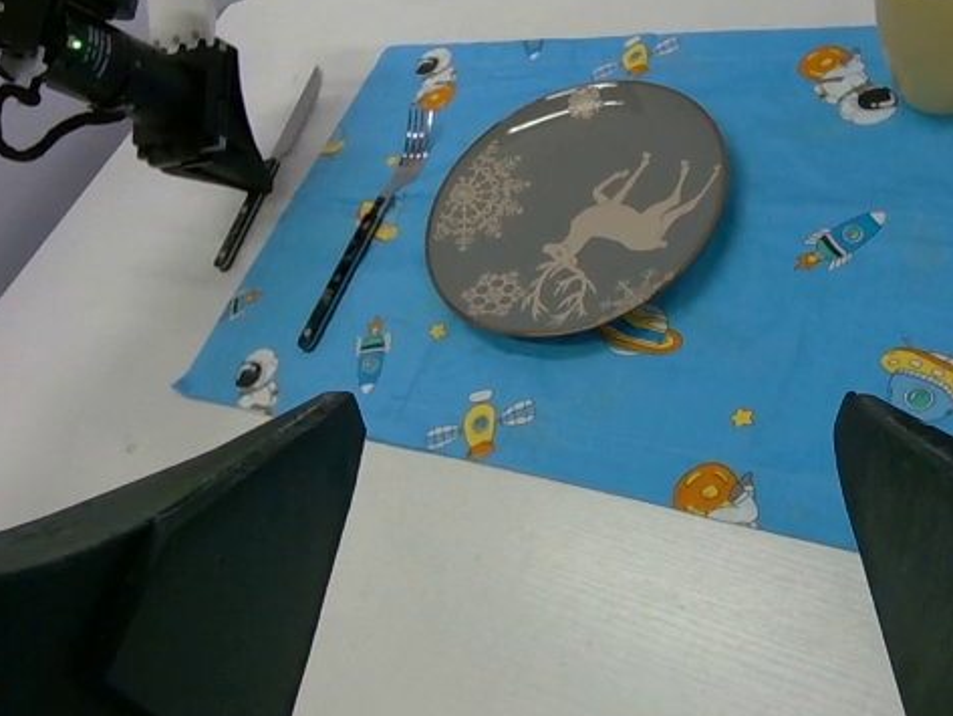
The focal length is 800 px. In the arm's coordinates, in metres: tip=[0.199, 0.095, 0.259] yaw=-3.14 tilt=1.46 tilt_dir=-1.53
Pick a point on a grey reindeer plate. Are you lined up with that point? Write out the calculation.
Grey reindeer plate: pixel (585, 200)
Spot straight below the gripper: (791, 653)
Gap right in the picture ≈ -0.100 m
Gap up in the picture ≈ 0.287 m
Picture right, in the arm's axes = (cos(yaw), sin(yaw)) = (cos(-3.14), sin(-3.14)) = (-1.000, -0.002)
Picture up, in the arm's axes = (-sin(yaw), cos(yaw)) = (0.002, -1.000)
Move = gap right × picture right + gap up × picture up = -0.100 × (-1.000, -0.002) + 0.287 × (0.002, -1.000) = (0.101, -0.287) m
New position = tip + move = (0.199, 0.095) + (0.101, -0.287) = (0.300, -0.192) m
Distance to move = √(0.101² + (-0.287)²) = 0.304 m
Lined up (within 0.02 m)? 0.304 ≥ 0.02, so no
